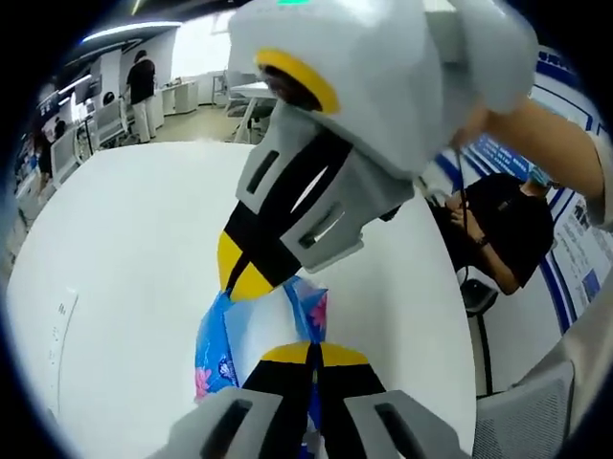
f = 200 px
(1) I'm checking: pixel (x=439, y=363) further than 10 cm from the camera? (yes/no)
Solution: yes
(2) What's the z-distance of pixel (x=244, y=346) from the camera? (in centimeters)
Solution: 11.6
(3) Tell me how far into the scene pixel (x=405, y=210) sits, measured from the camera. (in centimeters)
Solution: 36.4
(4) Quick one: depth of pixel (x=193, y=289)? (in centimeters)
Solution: 18.4
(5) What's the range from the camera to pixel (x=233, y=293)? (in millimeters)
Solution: 122
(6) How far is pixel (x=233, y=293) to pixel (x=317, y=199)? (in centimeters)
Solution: 8.2
